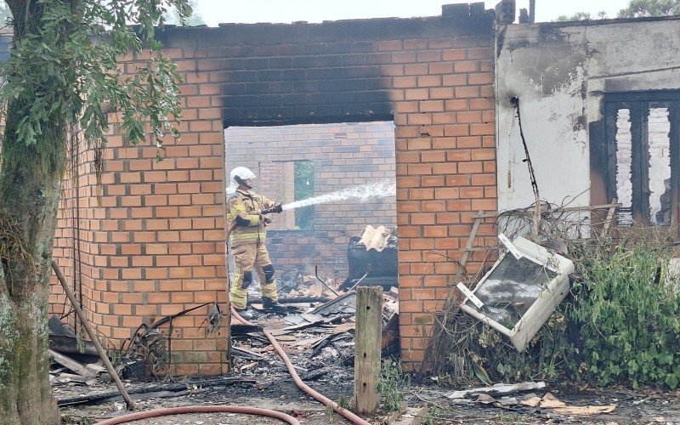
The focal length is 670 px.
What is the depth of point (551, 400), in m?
5.375
